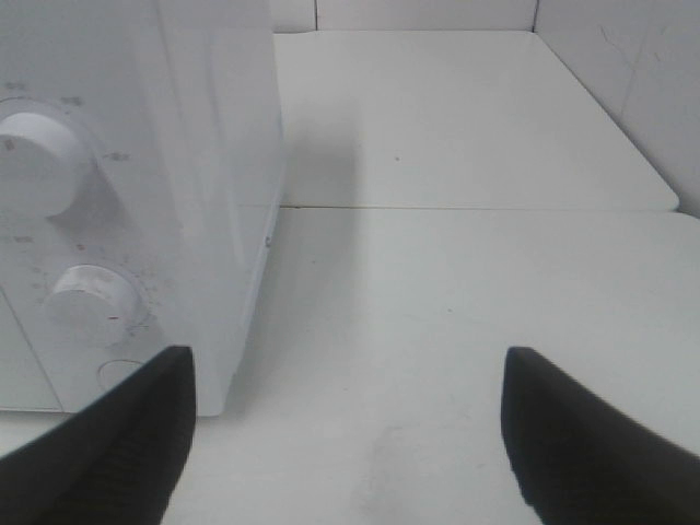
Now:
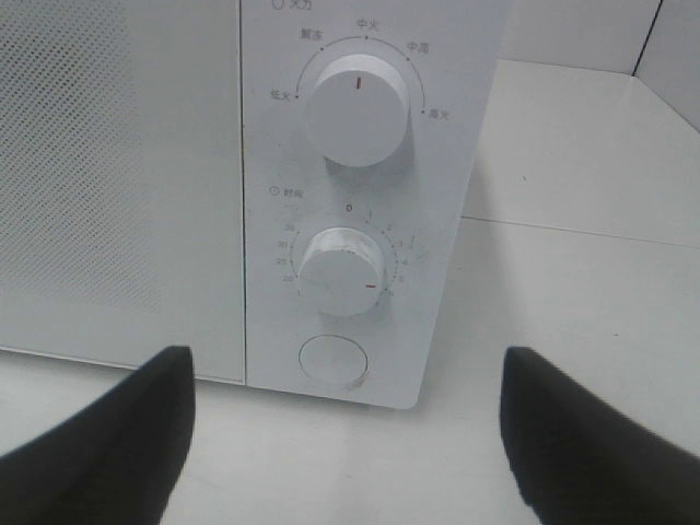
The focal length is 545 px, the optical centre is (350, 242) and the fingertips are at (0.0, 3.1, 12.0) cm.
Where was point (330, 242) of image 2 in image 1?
[64, 282]
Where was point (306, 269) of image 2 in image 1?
[49, 310]
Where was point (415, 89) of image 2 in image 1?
[88, 137]
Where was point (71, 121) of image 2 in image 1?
out of view
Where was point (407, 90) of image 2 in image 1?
[78, 139]
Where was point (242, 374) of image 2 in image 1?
[56, 402]
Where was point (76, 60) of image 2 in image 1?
out of view
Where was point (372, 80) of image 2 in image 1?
[19, 141]
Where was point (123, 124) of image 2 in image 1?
out of view
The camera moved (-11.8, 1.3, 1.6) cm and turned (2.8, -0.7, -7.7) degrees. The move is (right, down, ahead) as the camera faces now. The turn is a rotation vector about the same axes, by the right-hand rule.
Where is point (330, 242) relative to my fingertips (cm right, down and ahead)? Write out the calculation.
Match in image 1: (64, 282)
Lens distortion: small
Without the rotation = (64, 282) rotated by (-2.8, 0.7, 7.7) degrees = (67, 270)
Parallax in x = 67 − 330 = -263 px
Pixels from centre = 67 − 350 = -283 px
Depth = (focal length × move right − pixels from centre × move ahead) ÷ parallax = (545 × (-11.8) − (-283) × 1.6) ÷ (-263) = (-6431 − (-452.8)) ÷ (-263) = -5978.2 ÷ (-263) = 22.7 cm
Right of the camera = (x − centre x) × depth ÷ focal length = (330 − 350) × 22.7 ÷ 545 = -0.8 cm
Down from the camera = (y − centre y) × depth ÷ focal length = (242 − 242) × 22.7 ÷ 545 = 0.0 cm
Offset = (right, down, depth) − fingertips = (-0.8, 0.0, 22.7) − (0.0, 3.1, 12.0) = (-0.8, -3.1, 10.7) cm
Would closing now pinch that exact spot? no
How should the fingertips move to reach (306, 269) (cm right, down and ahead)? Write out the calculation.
Match in image 1: (49, 310)
Lens distortion: small
Without the rotation = (49, 310) rotated by (-2.8, 0.7, 7.7) degrees = (48, 296)
Parallax in x = 48 − 306 = -258 px
Pixels from centre = 48 − 350 = -302 px
Depth = (focal length × move right − pixels from centre × move ahead) ÷ parallax = (545 × (-11.8) − (-302) × 1.6) ÷ (-258) = (-6431 − (-483.2)) ÷ (-258) = -5947.8 ÷ (-258) = 23.1 cm
Right of the camera = (x − centre x) × depth ÷ focal length = (306 − 350) × 23.1 ÷ 545 = -1.9 cm
Down from the camera = (y − centre y) × depth ÷ focal length = (269 − 242) × 23.1 ÷ 545 = 1.1 cm
Offset = (right, down, depth) − fingertips = (-1.9, 1.1, 23.1) − (0.0, 3.1, 12.0) = (-1.9, -2.0, 11.1) cm
Would closing now pinch that exact spot? no
